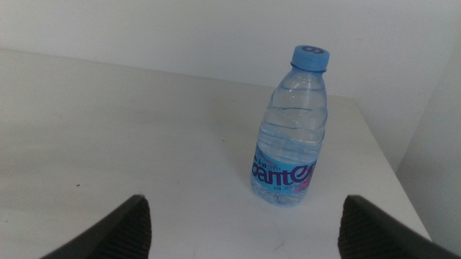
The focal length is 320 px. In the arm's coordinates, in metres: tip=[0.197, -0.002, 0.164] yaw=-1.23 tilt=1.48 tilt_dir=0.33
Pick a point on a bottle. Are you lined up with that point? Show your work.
Bottle: at (292, 129)
Going straight down, the gripper lands: below the image
Offset right in the image ≈ 0.055 m
Offset up in the image ≈ 0.179 m
Image right, in the arm's axes = (cos(yaw), sin(yaw)) = (cos(-1.23), sin(-1.23)) = (0.334, -0.942)
Image up, in the arm's axes = (-sin(yaw), cos(yaw)) = (0.942, 0.334)
Move = offset right · image right + offset up · image up = 0.055 · (0.334, -0.942) + 0.179 · (0.942, 0.334) = (0.187, 0.008) m
Target = tip + move = (0.197, -0.002) + (0.187, 0.008) = (0.384, 0.006) m
Distance to move = √(0.187² + 0.008²) = 0.187 m
Lined up (within 0.02 m)? 0.187 ≥ 0.02, so no
